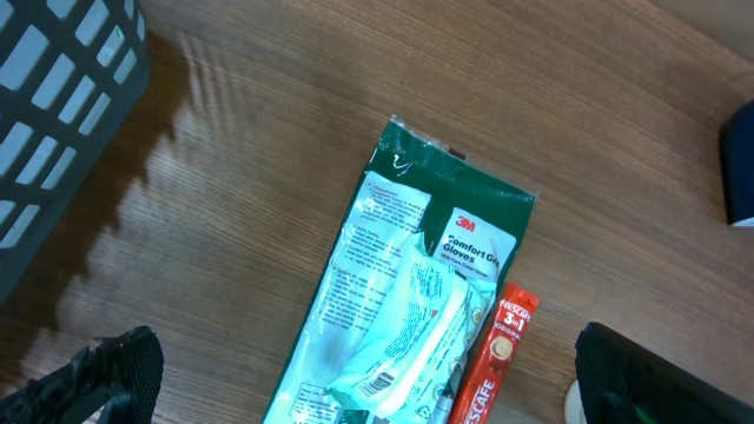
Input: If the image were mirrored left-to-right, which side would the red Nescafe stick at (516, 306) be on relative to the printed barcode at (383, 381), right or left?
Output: left
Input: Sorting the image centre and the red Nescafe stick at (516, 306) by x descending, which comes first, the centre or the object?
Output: the object
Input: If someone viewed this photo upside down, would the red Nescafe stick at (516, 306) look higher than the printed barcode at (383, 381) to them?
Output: no
